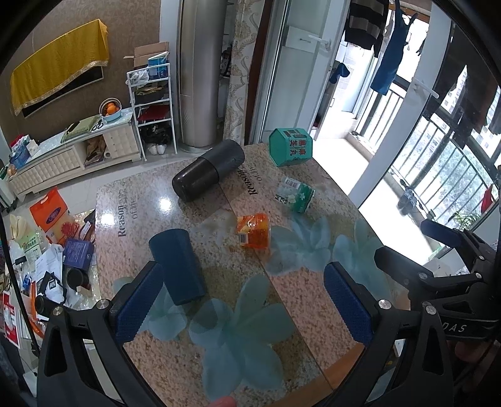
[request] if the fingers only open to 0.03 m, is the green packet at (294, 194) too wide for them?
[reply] Yes.
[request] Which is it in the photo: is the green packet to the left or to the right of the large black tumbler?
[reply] Right.
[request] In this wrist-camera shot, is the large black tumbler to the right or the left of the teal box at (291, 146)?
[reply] Left.
